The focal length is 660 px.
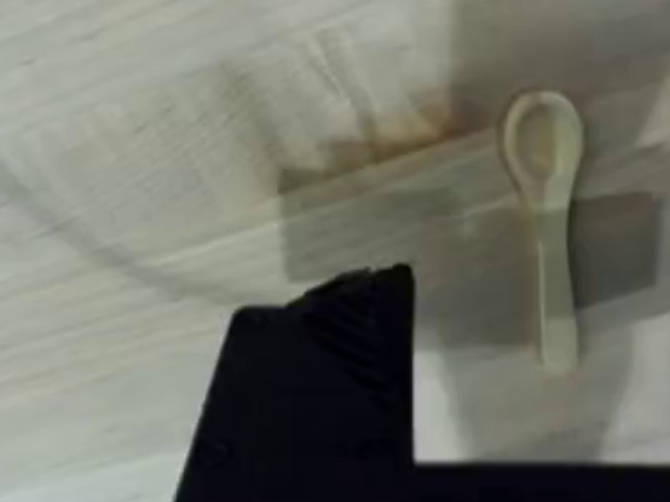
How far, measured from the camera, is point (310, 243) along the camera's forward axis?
0.232 metres

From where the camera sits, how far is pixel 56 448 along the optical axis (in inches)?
11.11

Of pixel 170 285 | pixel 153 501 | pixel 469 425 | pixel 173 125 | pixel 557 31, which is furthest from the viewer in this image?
pixel 153 501

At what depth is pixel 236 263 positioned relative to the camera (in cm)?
23.7

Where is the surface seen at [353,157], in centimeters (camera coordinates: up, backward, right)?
(3.1, -21.6, 0.7)

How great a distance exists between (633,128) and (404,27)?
0.082 meters

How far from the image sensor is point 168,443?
0.278 meters

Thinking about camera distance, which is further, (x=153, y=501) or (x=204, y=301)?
(x=153, y=501)

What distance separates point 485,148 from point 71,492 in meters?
0.225

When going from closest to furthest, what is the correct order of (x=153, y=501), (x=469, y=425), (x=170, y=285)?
(x=170, y=285), (x=469, y=425), (x=153, y=501)

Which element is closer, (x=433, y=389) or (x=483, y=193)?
(x=483, y=193)

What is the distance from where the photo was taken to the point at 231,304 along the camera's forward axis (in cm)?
24.5

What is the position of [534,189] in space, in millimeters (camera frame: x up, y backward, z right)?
(21, -215, 67)

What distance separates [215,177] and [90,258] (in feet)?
0.180

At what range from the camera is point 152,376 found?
0.262 meters

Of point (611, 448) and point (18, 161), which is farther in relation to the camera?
point (611, 448)

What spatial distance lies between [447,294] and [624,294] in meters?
0.066

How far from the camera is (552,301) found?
23.5 cm

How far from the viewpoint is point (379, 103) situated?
207mm

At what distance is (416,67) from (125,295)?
0.131 m

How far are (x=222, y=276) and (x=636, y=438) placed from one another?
7.18 inches

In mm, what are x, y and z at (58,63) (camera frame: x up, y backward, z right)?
(57, -209, -82)

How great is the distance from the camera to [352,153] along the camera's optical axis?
0.707 feet
